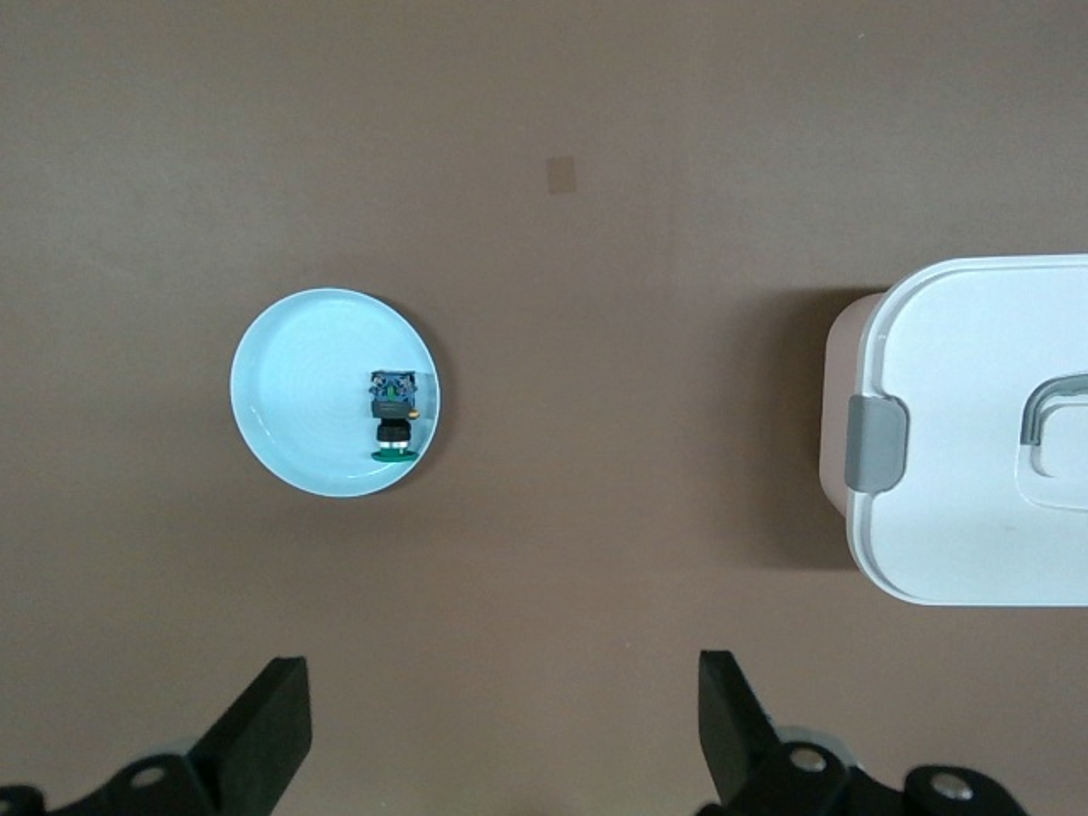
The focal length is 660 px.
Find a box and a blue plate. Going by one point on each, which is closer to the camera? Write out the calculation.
Box: pixel (969, 442), depth: about 43.1 cm
Blue plate: pixel (298, 400), depth: about 59.5 cm
Comparison: 43.1 < 59.5
Answer: box
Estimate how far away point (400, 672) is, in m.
0.643
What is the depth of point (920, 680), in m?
0.628
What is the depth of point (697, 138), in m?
0.546
